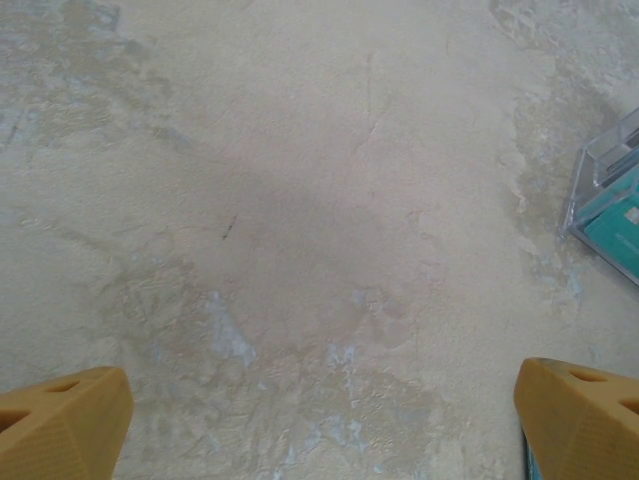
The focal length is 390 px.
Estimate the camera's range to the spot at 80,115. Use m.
0.180 m or so.
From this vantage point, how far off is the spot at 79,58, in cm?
Close to 18.9 cm.
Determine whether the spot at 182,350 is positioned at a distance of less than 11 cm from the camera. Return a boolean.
false
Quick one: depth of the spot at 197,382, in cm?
It's 16.0 cm away.
